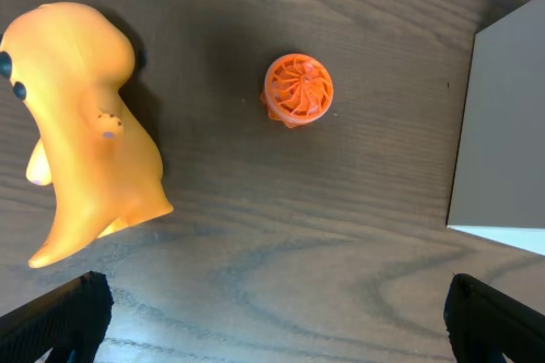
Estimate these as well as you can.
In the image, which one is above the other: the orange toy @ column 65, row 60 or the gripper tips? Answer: the orange toy @ column 65, row 60
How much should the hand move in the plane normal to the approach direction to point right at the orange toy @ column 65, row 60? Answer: 4.4 inches left, then 1.6 inches up
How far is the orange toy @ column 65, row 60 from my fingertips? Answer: 6.7 inches
